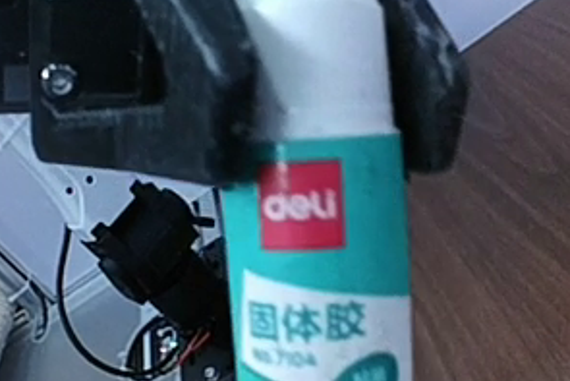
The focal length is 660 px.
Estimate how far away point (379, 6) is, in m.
0.079
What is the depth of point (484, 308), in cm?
42.8
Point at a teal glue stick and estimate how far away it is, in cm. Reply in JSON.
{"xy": [317, 231], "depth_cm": 7.0}
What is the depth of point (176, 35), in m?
0.074
